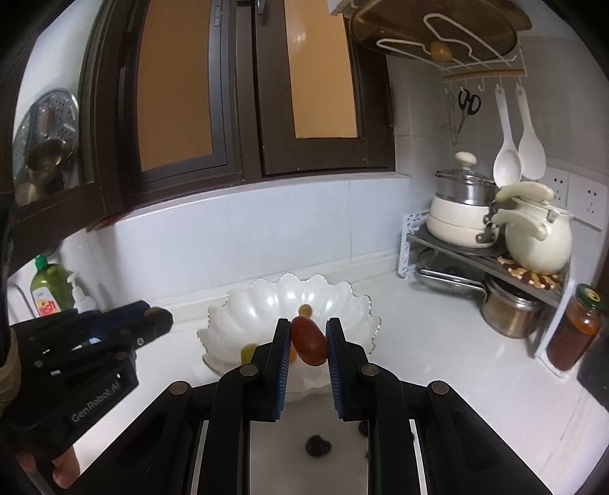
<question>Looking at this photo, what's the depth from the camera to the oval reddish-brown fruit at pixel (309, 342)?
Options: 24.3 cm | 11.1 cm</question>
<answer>11.1 cm</answer>
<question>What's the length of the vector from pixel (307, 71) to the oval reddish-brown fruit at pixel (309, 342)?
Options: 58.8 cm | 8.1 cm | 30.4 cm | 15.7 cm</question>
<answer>58.8 cm</answer>
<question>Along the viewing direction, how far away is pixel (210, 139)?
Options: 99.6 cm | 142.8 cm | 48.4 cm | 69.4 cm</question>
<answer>48.4 cm</answer>
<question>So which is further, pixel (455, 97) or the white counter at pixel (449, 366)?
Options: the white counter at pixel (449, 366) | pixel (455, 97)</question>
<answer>pixel (455, 97)</answer>
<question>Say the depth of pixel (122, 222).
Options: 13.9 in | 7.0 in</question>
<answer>13.9 in</answer>
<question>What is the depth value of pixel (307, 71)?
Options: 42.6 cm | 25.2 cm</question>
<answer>42.6 cm</answer>
